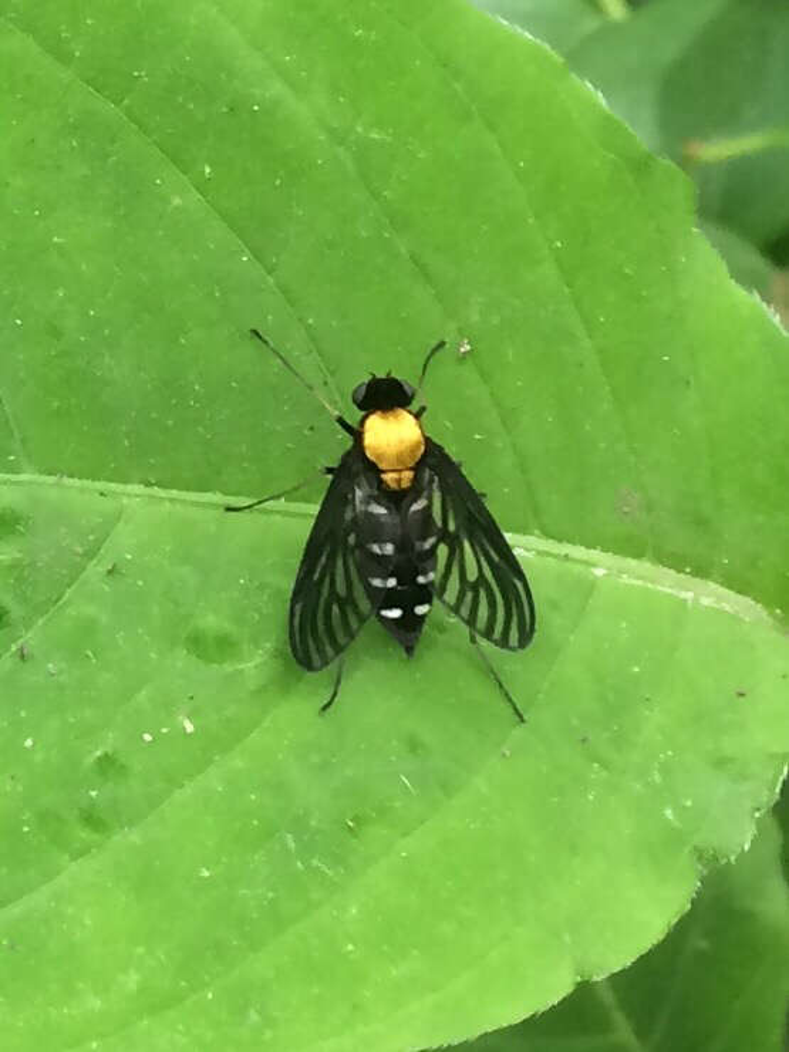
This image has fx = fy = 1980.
Q1. Sanity check: how long is the golden-backed snipe fly at (398, 539) really?
A1. 0.017 m

Q2. Any idea how wide the golden-backed snipe fly at (398, 539) is?
A2. 0.007 m

Q3. Can you tell how far the golden-backed snipe fly at (398, 539) is from the camera?
(1) 0.135 m (2) 0.042 m (3) 0.076 m
A3. 3

